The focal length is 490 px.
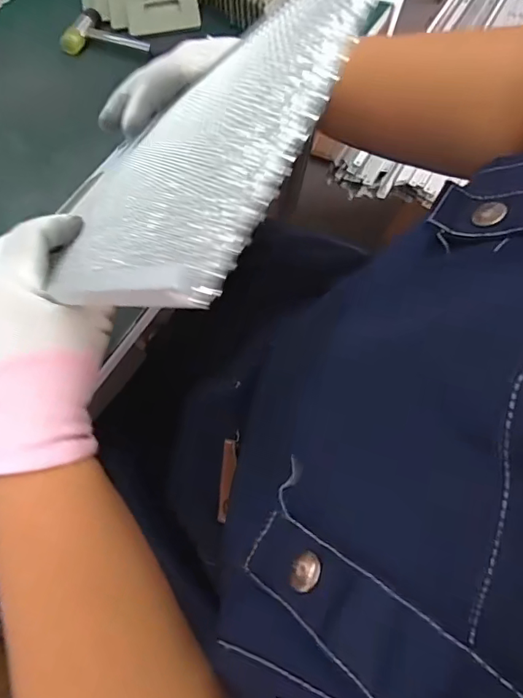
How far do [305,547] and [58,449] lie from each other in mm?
118

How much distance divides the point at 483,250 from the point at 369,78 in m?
0.198

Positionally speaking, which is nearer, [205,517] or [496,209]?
[496,209]

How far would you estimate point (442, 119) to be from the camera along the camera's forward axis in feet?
1.234

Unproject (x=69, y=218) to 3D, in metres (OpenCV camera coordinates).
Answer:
(-0.120, -0.082, 0.279)

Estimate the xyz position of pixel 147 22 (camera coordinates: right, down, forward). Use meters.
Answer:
(-0.139, -0.392, 0.525)

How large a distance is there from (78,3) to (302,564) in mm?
635

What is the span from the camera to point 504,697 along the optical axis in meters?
0.145

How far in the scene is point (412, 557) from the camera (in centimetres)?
17.3

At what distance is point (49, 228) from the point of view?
0.872 feet

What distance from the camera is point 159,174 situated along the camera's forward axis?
1.075 feet

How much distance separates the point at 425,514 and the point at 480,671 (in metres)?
0.042

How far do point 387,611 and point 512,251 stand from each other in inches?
5.82

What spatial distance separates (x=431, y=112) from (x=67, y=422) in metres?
0.337

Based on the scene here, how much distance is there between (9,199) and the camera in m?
0.436

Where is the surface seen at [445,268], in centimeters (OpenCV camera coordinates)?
(8.1, -4.0, 24.0)

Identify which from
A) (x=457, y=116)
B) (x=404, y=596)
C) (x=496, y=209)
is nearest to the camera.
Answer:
(x=404, y=596)

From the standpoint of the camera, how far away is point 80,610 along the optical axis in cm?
21.8

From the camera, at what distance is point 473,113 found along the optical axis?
36.9 cm

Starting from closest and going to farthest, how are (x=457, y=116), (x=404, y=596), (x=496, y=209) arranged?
(x=404, y=596) → (x=496, y=209) → (x=457, y=116)

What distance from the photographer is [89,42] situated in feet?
1.647

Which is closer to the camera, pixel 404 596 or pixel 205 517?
pixel 404 596
